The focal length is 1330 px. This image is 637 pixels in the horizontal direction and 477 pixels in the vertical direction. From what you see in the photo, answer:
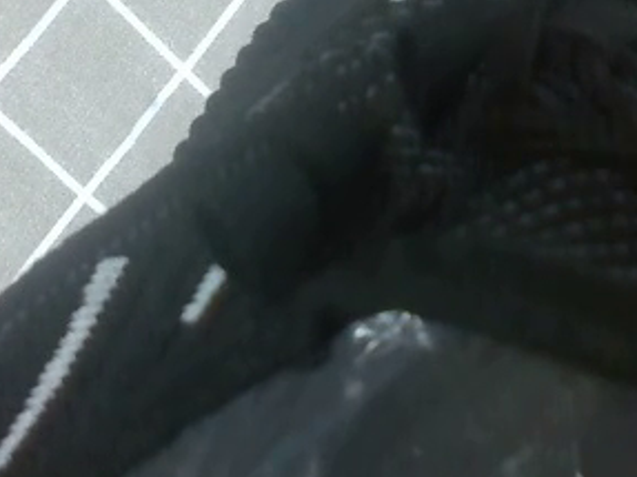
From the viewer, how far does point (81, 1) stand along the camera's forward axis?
0.372 m

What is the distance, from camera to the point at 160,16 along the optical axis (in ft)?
1.264

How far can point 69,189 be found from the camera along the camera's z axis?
36.7 centimetres

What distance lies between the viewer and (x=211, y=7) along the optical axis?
0.395 metres

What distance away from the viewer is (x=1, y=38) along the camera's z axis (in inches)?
14.13

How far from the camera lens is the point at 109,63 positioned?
376 mm
